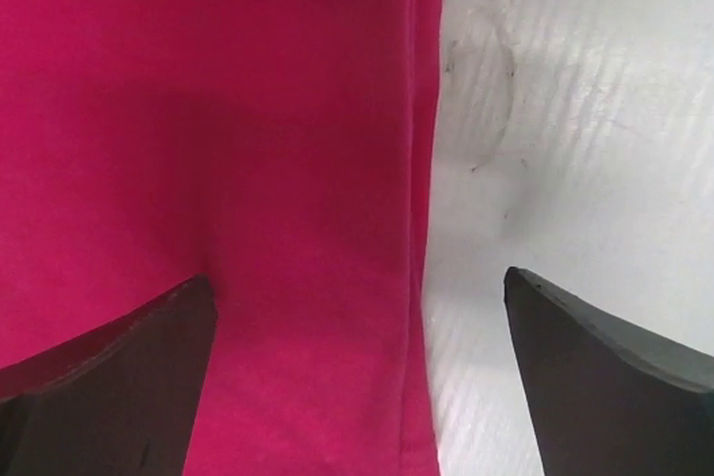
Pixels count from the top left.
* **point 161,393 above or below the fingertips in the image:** below
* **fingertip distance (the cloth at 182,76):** 7 centimeters
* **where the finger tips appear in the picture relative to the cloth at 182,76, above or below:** below
